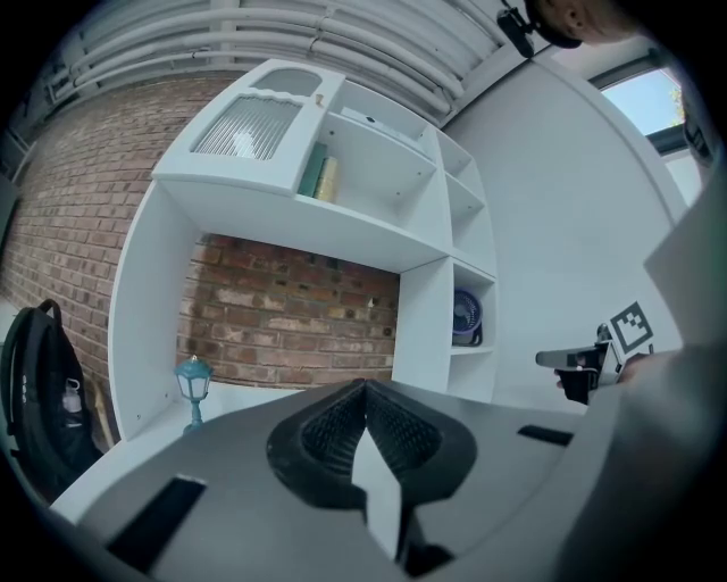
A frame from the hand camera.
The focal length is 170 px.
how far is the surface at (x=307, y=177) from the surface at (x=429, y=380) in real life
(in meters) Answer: About 0.620 m, straight-line.
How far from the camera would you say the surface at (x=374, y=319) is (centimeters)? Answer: The depth is 68.1 cm.
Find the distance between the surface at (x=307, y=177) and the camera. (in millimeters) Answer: About 372 mm.
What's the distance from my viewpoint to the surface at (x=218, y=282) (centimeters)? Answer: About 45.8 cm from the camera.
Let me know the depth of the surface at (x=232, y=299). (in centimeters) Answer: The camera is 47.3 cm from the surface at (x=232, y=299).
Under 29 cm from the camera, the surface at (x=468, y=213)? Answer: No
